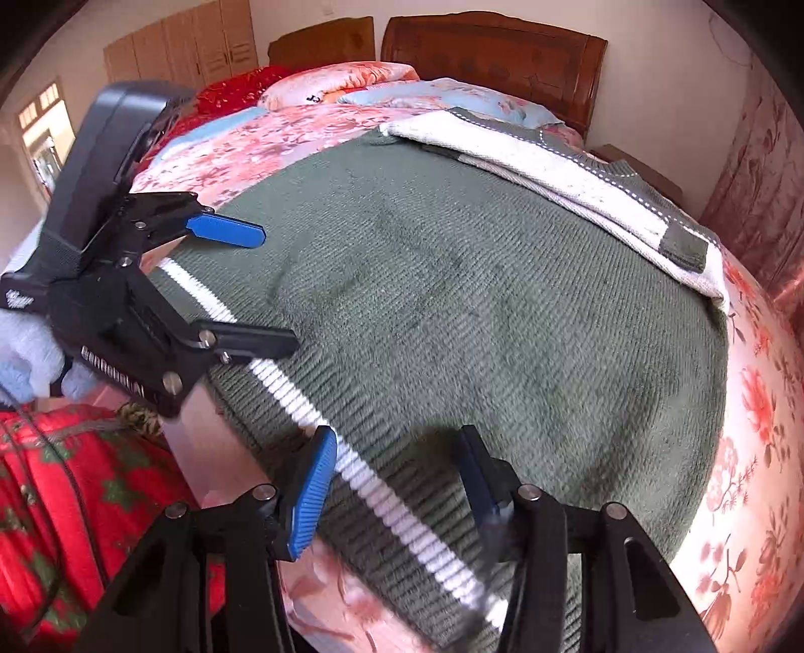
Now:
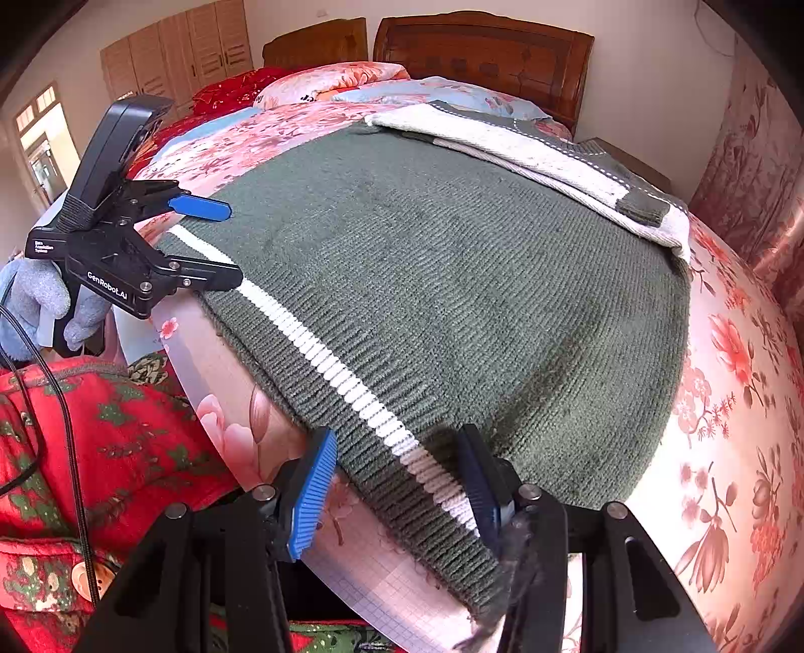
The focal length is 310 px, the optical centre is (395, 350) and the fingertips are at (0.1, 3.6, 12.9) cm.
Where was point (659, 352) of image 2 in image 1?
[699, 430]
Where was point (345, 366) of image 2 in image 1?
[377, 475]
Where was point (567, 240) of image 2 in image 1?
[615, 295]
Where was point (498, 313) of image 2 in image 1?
[549, 403]
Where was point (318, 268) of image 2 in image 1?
[337, 337]
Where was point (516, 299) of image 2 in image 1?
[568, 383]
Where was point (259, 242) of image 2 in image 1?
[263, 289]
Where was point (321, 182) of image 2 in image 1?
[333, 207]
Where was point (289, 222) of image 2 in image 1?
[296, 262]
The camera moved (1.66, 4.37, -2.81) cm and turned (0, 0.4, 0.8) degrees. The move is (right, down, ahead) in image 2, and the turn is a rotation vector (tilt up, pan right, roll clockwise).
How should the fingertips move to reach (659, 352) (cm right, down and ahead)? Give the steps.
In image 1: (699, 430)
Lens distortion: too large to triangulate
Estimated depth ≈ 13.7 cm
Right of the camera ≈ 16.0 cm
Down from the camera ≈ 0.1 cm
Offset = (right, down, depth) − fingertips = (16.0, 0.1, 13.7) − (0.1, 3.6, 12.9) = (15.9, -3.5, 0.8) cm
Is that point where the fingertips would close? no
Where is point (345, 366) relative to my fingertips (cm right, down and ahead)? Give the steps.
In image 1: (377, 475)
Lens distortion: small
Without the rotation = (377, 475) rotated by (0, -0.4, -0.8) degrees = (377, 475)
Disparity in y = 475 − 366 = 109 px
Pixels from centre = 475 − 350 = 125 px
Depth = (focal length × move down − pixels from centre × move ahead) / disparity = (310 × 4.37 − 125 × (-2.81)) / 109 = (1354.7 − (-351.25)) / 109 = 1705.95 / 109 = 15.7 cm
Right of the camera = (x − centre x) × depth / focal length = (345 − 395) × 15.7 / 310 = -2.5 cm
Down from the camera = (y − centre y) × depth / focal length = (366 − 350) × 15.7 / 310 = 0.8 cm
Offset = (right, down, depth) − fingertips = (-2.5, 0.8, 15.7) − (0.1, 3.6, 12.9) = (-2.6, -2.8, 2.8) cm
Is that point where the fingertips would close? no
